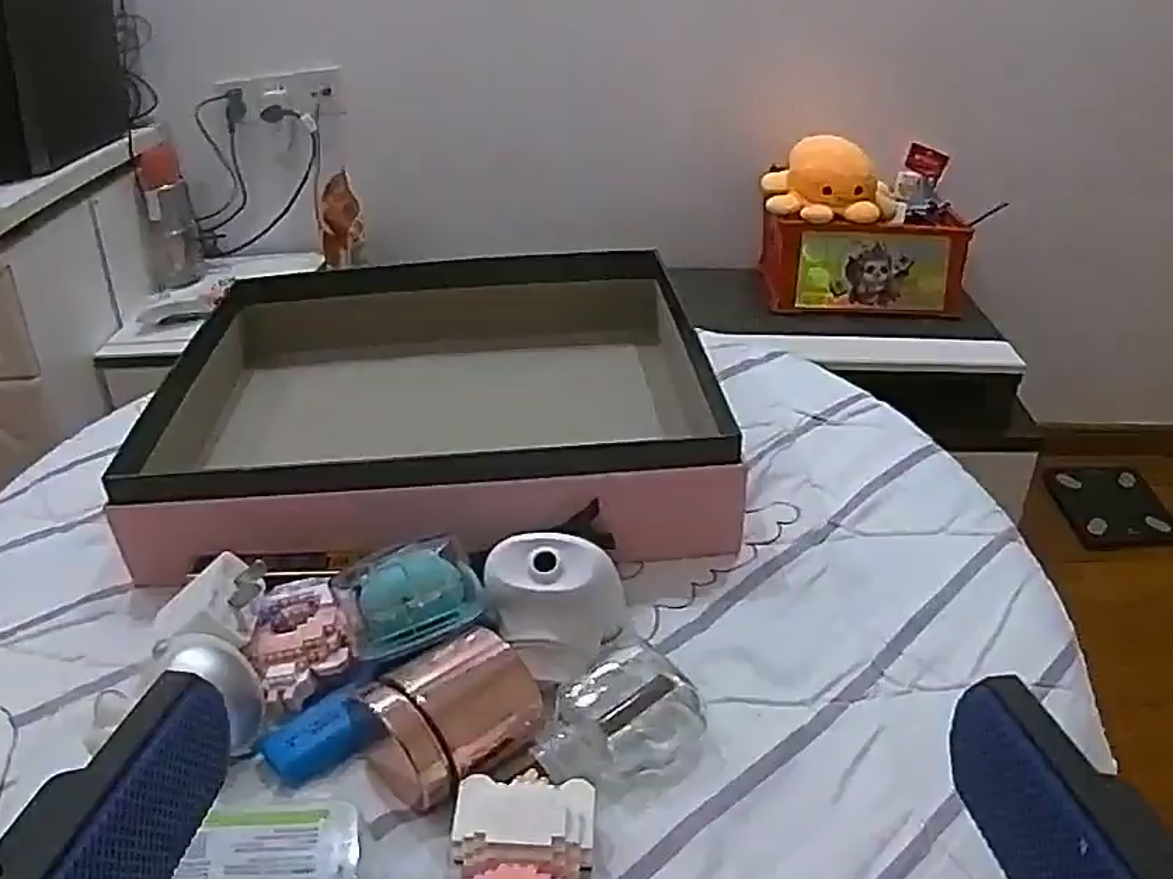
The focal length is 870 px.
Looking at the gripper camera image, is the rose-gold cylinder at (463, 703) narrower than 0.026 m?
No
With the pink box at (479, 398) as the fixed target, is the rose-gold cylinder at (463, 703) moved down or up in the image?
Up
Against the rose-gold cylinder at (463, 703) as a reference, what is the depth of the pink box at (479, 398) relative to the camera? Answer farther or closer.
Farther
